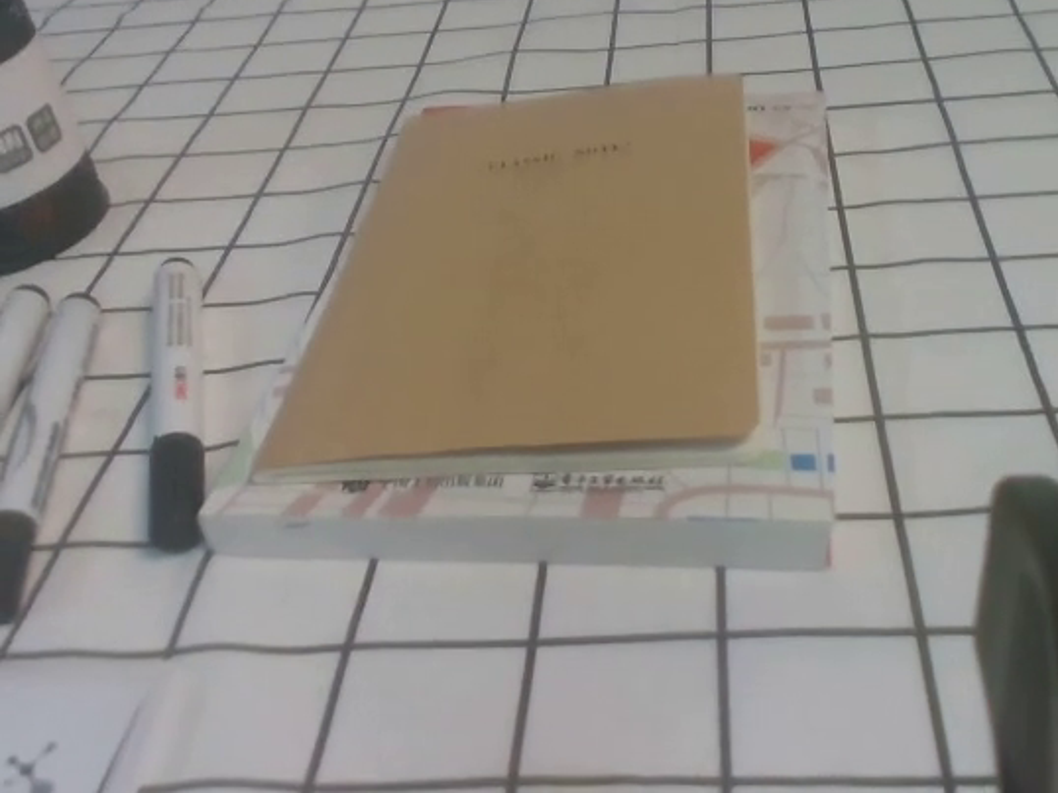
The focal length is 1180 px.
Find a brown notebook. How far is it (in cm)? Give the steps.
Position in the image: (543, 292)
Edge pixels: (336, 287), (750, 257)
Size in pixels = sqrt((750 - 336)^2 + (287 - 257)^2) = 415 px
Actual size: about 13.9 cm
Distance from the camera = focal length * actual size / size in pixels = 1180 * 13.9 / 415 = 39.5 cm
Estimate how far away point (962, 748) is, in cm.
26.7
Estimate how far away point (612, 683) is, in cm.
29.1
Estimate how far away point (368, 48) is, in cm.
61.5
